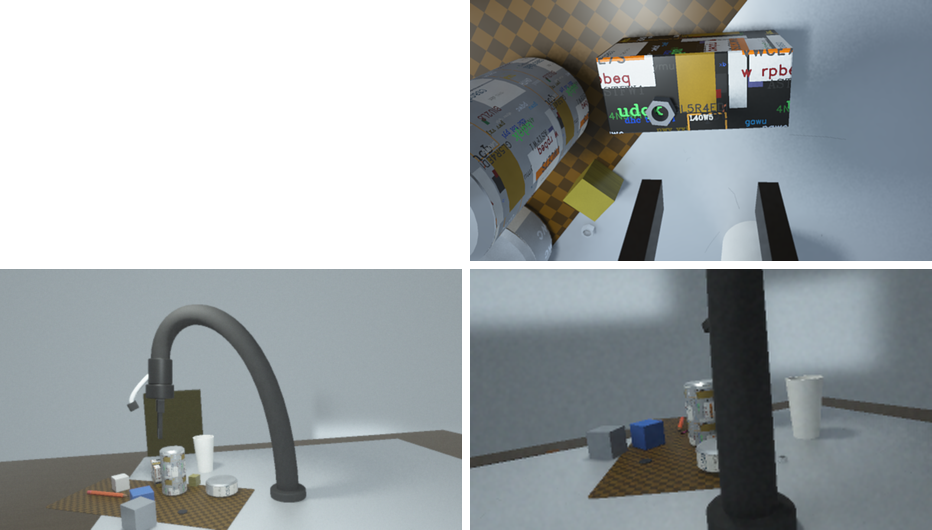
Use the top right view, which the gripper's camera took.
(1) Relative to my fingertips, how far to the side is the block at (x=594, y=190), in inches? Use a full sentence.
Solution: To be in line with the block at (x=594, y=190), the fingertips should slide 3.1 in left.
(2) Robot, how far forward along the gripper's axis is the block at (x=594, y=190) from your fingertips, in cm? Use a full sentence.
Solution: Measured along the approach axis, the fingertips are short of the block at (x=594, y=190) by 9.9 cm.
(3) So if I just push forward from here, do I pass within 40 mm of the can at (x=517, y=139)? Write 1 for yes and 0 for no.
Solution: 0
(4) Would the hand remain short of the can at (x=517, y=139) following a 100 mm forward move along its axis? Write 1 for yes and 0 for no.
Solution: 0
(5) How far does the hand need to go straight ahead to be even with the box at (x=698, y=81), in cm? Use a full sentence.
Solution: Along where the gripper points, the separation between its tips and the box at (x=698, y=81) is 7.6 cm.
